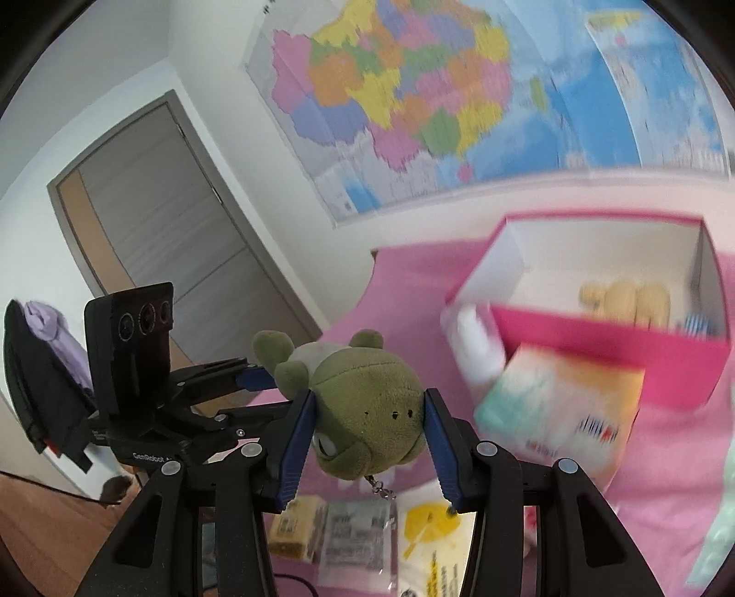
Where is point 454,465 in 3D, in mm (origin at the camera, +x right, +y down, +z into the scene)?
(24, 41, 70)

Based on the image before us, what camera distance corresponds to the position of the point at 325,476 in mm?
287

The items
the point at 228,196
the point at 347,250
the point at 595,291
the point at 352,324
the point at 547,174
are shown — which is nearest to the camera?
the point at 595,291

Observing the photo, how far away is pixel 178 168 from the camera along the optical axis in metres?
1.06

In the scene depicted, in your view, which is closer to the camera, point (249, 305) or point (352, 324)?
point (352, 324)

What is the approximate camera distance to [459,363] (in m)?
0.24

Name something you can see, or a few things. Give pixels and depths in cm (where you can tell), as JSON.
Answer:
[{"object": "small metal clasp", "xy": [380, 489]}, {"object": "white pump bottle", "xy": [475, 348], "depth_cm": 22.1}, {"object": "yellow tissue packet", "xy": [293, 528], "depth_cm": 21.8}]

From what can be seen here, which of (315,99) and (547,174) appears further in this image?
(315,99)

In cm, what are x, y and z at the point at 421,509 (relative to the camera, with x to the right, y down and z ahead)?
(4.1, 15.1, 19.0)

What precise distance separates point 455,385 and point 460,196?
310 mm

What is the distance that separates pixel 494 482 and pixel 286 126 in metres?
0.85

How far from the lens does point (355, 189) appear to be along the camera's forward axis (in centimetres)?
62.1

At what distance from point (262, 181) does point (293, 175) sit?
0.33 m

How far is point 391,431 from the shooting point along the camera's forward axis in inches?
4.09

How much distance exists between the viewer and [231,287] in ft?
4.40

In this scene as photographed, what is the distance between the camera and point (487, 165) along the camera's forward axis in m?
0.34

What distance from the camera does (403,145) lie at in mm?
427

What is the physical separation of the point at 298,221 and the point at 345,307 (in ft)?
1.43
